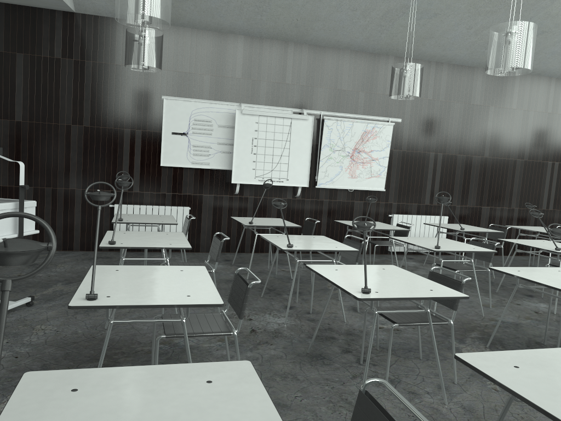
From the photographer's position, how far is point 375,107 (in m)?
7.86

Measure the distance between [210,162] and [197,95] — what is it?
994 millimetres

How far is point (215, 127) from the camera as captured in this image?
7.16 metres

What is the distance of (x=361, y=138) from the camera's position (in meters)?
7.69

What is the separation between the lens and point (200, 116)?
7.09m

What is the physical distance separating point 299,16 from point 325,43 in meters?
0.82

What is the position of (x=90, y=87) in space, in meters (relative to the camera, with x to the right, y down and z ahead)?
(-2.62, -1.69, 6.69)

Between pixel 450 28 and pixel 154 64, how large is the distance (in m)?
4.58

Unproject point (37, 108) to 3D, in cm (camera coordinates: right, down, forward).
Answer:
(-327, -137, 654)

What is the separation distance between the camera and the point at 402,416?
270cm

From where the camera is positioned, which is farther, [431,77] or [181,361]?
[431,77]

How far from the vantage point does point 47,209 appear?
263 inches

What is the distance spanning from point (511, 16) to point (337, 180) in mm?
3384

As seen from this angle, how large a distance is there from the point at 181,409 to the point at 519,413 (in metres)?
2.32

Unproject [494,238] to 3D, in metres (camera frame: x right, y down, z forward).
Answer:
(3.15, 0.41, 7.14)

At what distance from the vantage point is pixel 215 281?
4.21 metres

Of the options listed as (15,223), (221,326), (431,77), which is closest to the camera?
(221,326)

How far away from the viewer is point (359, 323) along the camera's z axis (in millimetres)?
4326

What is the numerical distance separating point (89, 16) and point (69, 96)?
3.71ft

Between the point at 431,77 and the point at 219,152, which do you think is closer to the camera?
the point at 219,152

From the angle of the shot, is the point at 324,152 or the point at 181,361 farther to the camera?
the point at 324,152

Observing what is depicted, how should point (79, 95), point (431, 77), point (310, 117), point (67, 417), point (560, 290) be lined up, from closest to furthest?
point (67, 417) < point (560, 290) < point (79, 95) < point (310, 117) < point (431, 77)

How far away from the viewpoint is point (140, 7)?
314 centimetres
